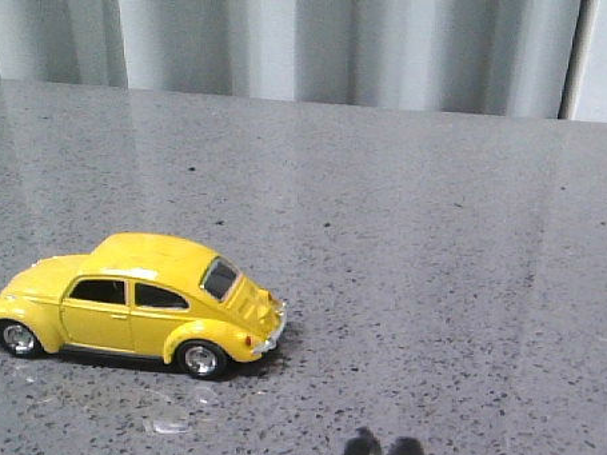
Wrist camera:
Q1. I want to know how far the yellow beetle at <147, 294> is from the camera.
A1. 234 millimeters, roughly.

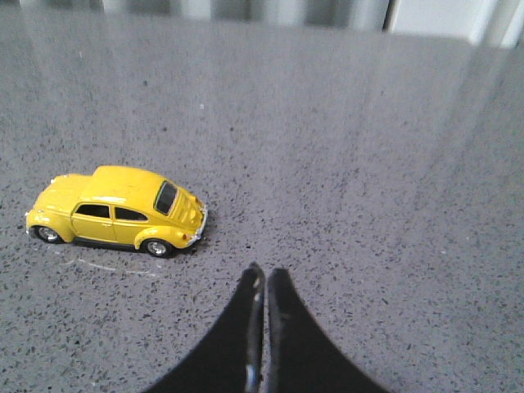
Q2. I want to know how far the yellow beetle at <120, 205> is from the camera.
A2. 236 millimeters, roughly.

